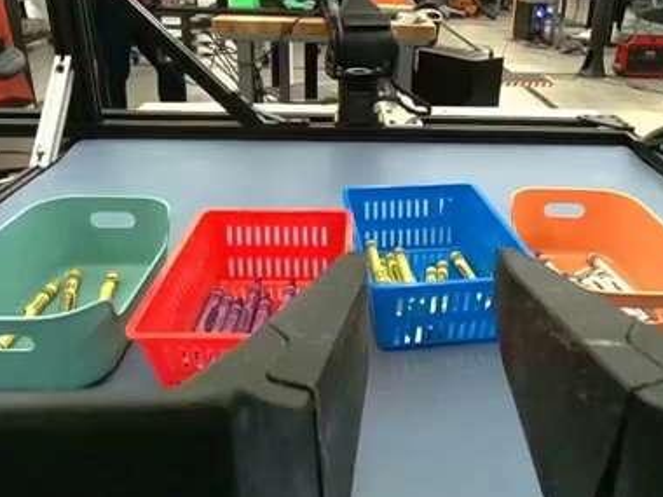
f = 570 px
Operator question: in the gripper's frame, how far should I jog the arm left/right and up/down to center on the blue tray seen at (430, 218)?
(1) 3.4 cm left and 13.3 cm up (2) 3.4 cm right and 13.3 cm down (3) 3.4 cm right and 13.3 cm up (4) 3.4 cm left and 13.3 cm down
(2)
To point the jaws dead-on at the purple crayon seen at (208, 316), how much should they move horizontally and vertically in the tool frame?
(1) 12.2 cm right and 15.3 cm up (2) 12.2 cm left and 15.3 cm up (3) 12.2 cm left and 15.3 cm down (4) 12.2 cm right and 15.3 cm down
(3)
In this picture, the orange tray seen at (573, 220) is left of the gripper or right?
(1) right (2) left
(1)
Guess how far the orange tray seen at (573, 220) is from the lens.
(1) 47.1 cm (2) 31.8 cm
(1)
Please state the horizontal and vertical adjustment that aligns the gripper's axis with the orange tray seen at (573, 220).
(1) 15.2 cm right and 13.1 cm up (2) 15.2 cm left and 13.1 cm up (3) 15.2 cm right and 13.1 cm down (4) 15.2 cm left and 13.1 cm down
(3)
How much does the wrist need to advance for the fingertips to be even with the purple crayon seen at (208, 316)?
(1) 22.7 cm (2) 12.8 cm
(1)
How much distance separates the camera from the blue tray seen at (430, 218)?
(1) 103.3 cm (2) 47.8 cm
(2)
